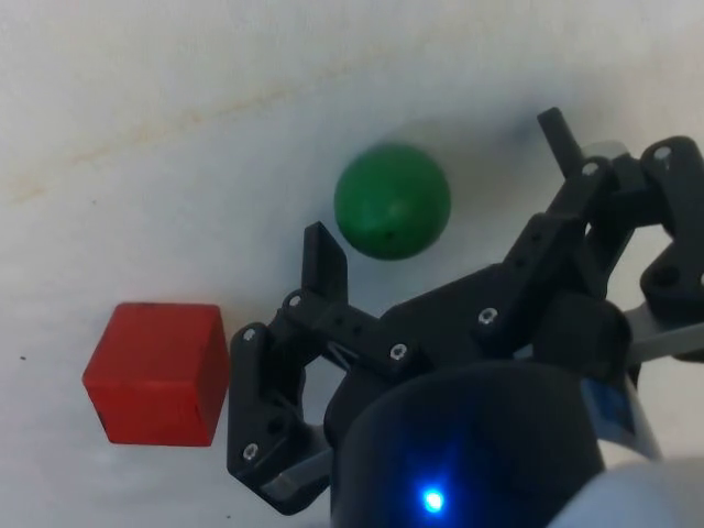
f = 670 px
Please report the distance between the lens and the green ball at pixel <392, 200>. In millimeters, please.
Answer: 232 mm.
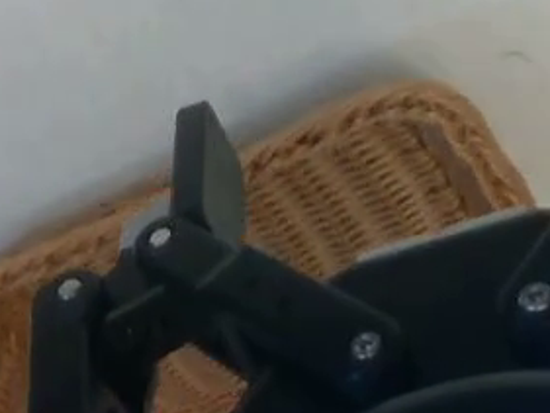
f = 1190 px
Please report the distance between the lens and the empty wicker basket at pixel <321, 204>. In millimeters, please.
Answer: 561 mm.
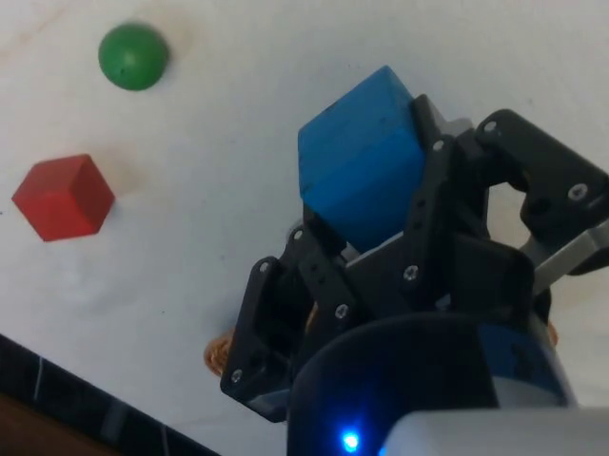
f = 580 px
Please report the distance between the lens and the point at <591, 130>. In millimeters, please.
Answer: 442 mm.
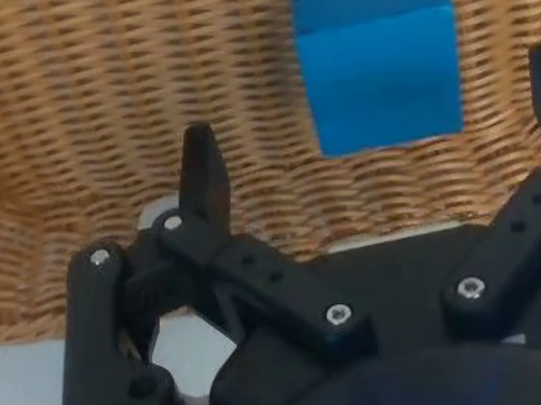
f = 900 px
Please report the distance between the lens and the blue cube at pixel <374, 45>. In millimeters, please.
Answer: 288 mm.
